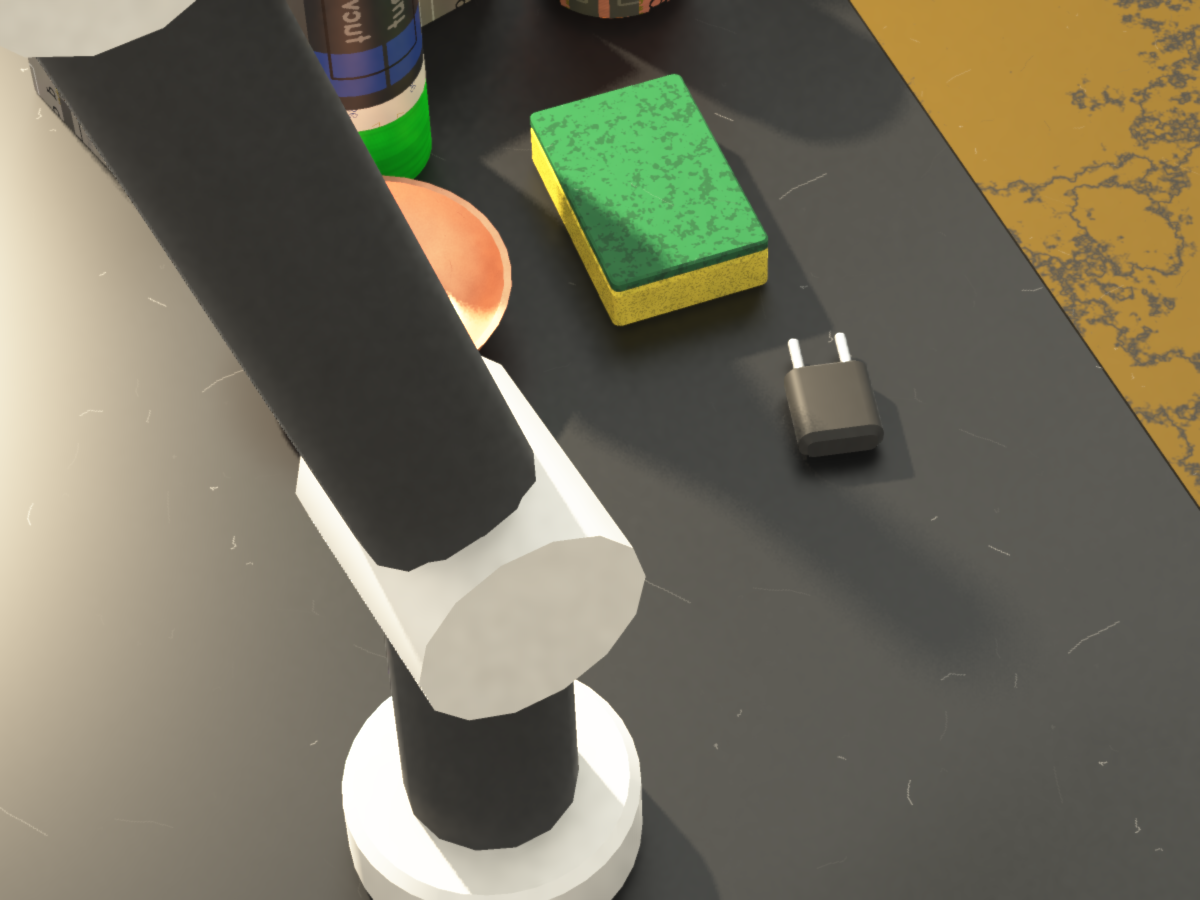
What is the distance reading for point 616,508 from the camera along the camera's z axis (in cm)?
130.7

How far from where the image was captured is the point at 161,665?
126.5 centimetres

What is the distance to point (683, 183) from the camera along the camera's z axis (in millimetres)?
1377

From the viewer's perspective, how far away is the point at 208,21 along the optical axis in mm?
823

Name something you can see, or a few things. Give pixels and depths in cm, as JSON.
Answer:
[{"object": "sponge", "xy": [649, 199], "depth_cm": 137.2}]

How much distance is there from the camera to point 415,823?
1.177 metres

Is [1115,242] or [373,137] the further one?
[1115,242]

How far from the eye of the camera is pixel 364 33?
4.403 feet

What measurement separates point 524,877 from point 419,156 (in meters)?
0.375

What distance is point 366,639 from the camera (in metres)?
1.270

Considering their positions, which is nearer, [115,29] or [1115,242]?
[115,29]

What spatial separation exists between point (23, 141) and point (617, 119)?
10.11 inches

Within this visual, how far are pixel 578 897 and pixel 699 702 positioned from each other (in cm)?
10.9

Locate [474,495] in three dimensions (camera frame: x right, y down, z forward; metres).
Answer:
(-0.038, 0.014, 1.014)

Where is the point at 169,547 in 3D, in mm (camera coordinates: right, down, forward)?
(-166, 38, 1300)

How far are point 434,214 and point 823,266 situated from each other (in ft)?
0.528

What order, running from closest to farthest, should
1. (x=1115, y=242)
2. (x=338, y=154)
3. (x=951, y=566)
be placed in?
(x=338, y=154)
(x=951, y=566)
(x=1115, y=242)

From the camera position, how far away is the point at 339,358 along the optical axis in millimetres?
937
